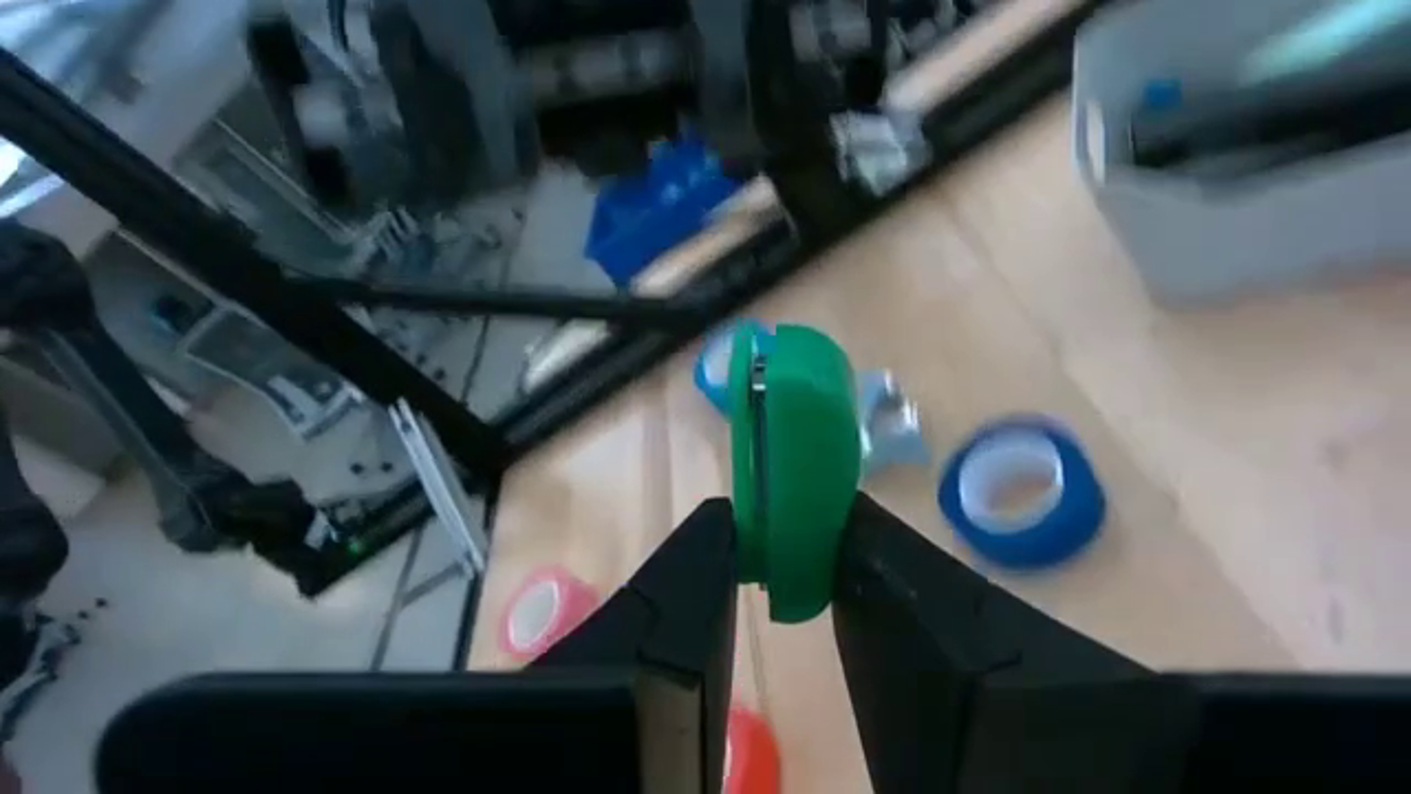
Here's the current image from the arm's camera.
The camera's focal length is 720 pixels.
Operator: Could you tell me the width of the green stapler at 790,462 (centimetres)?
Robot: 1.6 centimetres
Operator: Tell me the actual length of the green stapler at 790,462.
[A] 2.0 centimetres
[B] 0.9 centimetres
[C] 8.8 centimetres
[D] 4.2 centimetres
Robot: [D]
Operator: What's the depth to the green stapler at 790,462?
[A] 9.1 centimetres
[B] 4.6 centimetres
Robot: [A]
